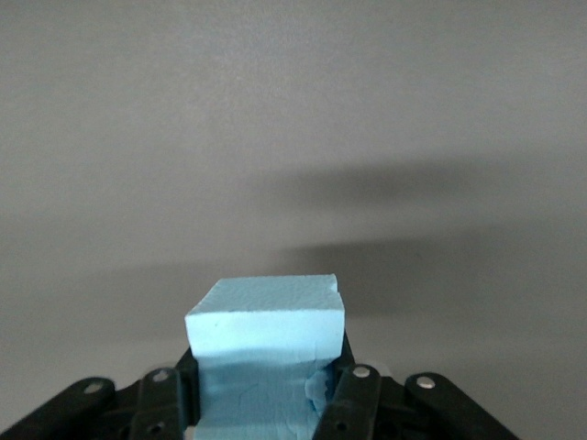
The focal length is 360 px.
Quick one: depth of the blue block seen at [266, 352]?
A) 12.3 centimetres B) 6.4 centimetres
A) 12.3 centimetres
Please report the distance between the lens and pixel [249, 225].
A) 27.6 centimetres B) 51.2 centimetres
A) 27.6 centimetres
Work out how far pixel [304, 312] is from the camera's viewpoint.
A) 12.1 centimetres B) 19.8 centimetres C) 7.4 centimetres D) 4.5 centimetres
A) 12.1 centimetres
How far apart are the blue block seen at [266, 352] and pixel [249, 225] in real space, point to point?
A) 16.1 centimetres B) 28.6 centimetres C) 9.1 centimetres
A) 16.1 centimetres
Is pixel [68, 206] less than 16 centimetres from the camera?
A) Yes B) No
B) No
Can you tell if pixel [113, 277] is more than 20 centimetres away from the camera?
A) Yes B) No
A) Yes
